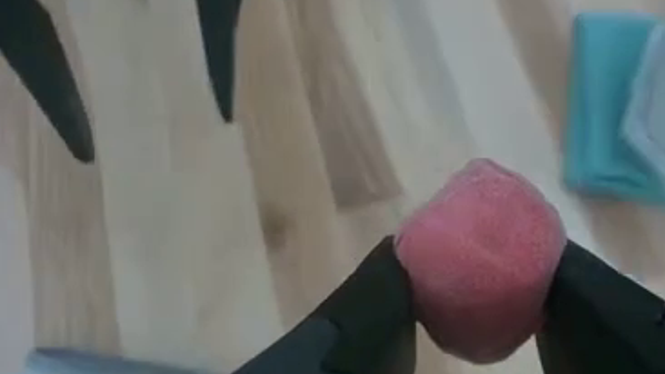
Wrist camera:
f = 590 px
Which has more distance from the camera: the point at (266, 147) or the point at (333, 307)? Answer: The point at (266, 147)
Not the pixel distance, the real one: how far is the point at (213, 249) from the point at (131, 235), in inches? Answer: Approx. 2.0 inches
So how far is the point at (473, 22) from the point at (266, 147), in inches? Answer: Approx. 5.9 inches
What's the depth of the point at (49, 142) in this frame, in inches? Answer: Approx. 15.2 inches
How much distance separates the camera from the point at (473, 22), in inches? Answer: Approx. 14.0 inches
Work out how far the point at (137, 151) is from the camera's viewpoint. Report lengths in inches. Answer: Approx. 14.7 inches
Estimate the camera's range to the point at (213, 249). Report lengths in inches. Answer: Approx. 13.6 inches
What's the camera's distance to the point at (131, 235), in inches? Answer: Approx. 14.1 inches
